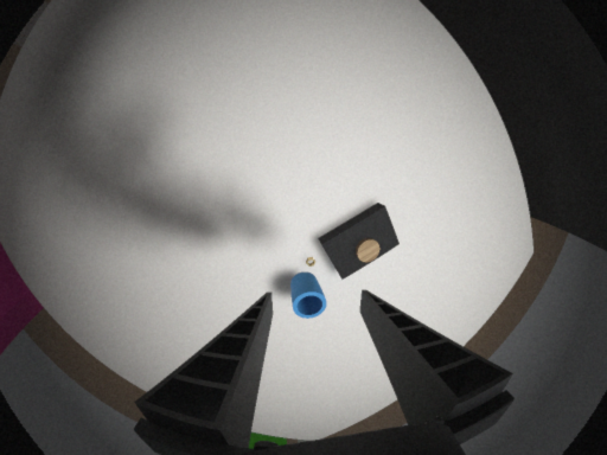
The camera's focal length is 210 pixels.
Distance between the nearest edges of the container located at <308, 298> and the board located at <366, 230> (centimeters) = 2.5 cm
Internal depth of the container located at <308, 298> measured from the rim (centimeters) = 4.2 cm
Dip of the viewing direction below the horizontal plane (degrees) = 70 degrees
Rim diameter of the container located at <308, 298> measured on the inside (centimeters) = 2.7 cm
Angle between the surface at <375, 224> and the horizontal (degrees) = 0 degrees
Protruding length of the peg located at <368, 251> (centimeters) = 0.6 cm
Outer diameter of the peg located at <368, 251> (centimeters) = 2.7 cm
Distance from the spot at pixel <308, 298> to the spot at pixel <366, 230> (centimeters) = 10.3 cm
